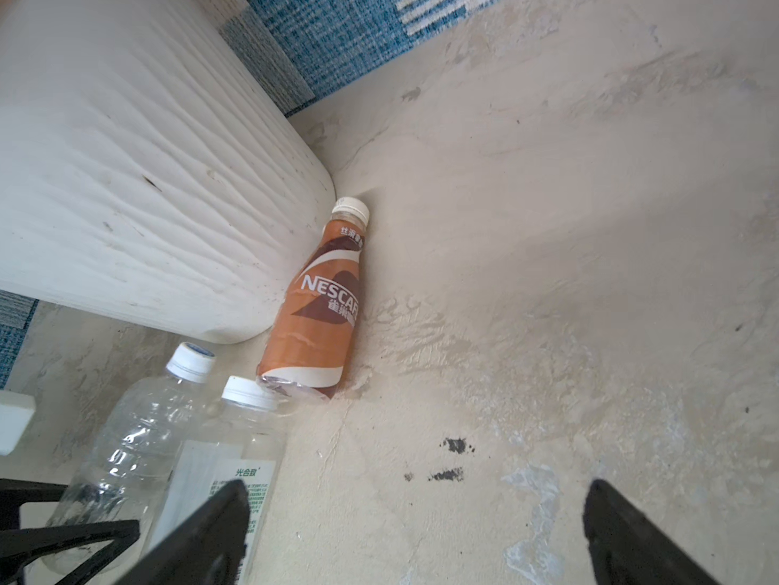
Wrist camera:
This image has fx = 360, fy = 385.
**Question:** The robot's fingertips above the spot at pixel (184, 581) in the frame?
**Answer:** Yes.

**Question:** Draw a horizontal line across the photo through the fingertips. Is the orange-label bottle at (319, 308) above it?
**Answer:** Yes.

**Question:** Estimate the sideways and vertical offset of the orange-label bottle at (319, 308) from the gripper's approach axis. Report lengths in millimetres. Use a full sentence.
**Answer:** The sideways and vertical offset from the gripper's axis to the orange-label bottle at (319, 308) is 67 mm left and 31 mm down.

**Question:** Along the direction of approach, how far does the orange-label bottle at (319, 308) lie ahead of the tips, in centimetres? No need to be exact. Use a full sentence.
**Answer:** The gripper's remaining advance to be level with the orange-label bottle at (319, 308) is 17 cm.

